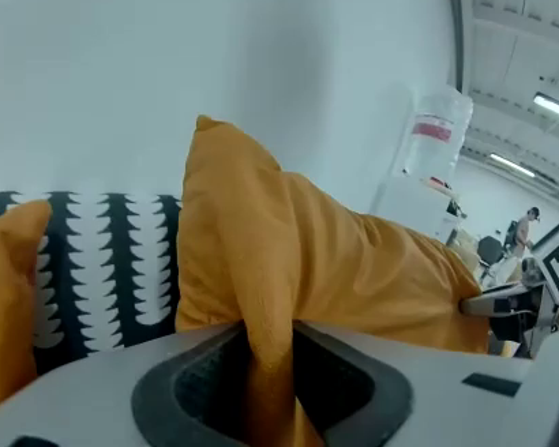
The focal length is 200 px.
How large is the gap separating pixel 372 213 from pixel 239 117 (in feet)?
2.878

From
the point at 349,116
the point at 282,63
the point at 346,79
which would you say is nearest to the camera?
the point at 282,63

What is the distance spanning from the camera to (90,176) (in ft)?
0.637

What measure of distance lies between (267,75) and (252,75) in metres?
0.032

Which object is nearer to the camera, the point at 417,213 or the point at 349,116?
the point at 349,116

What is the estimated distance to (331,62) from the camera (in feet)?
1.298

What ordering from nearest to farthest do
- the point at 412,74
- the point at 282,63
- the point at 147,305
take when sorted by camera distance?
the point at 147,305, the point at 282,63, the point at 412,74

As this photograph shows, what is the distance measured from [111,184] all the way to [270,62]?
0.318 m

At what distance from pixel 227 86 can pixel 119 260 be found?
0.287m

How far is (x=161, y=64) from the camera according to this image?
7.68 inches

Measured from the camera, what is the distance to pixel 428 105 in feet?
2.598

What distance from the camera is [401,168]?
3.173 feet

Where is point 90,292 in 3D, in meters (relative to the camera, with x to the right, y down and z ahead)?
(-0.220, 0.083, 0.182)

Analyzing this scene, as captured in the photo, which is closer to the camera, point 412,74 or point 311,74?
point 311,74

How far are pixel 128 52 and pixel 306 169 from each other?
41.9cm

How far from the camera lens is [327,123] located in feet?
1.580

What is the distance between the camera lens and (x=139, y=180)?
244 mm

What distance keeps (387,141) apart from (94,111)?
0.995 meters

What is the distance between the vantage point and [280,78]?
0.327 m

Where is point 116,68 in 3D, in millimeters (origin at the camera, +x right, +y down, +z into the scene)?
(-186, -179, 162)

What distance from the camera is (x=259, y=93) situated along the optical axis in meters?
0.315

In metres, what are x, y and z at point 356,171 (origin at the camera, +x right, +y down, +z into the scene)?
(0.281, -0.190, 0.715)

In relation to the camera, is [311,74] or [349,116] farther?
[349,116]
